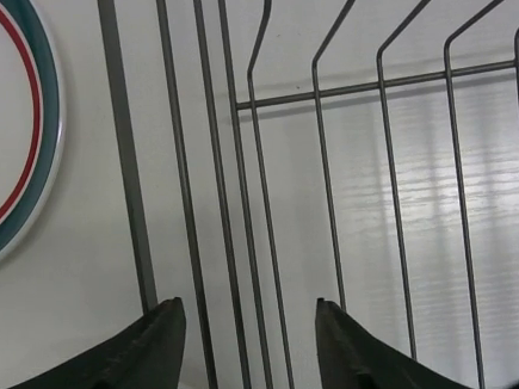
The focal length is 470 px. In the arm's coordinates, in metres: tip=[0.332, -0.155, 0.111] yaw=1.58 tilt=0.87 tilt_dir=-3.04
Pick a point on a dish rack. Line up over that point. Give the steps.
Dish rack: at (511, 68)
Spot straight below the gripper: (276, 286)
Gap right in the image: about 0.118 m
Gap up in the image: about 0.109 m
Image right, in the arm's axes = (cos(yaw), sin(yaw)) = (cos(1.58), sin(1.58)) = (-0.009, 1.000)
Image up, in the arm's axes = (-sin(yaw), cos(yaw)) = (-1.000, -0.009)
Move = gap right * image right + gap up * image up = 0.118 * (-0.009, 1.000) + 0.109 * (-1.000, -0.009) = (-0.110, 0.117) m
Goal = tip + move = (0.332, -0.155) + (-0.110, 0.117) = (0.222, -0.038) m
Distance to move = sqrt((-0.110)^2 + 0.117^2) = 0.161 m
Lined up before the move (within 0.02 m)? 0.161 >= 0.02, so no
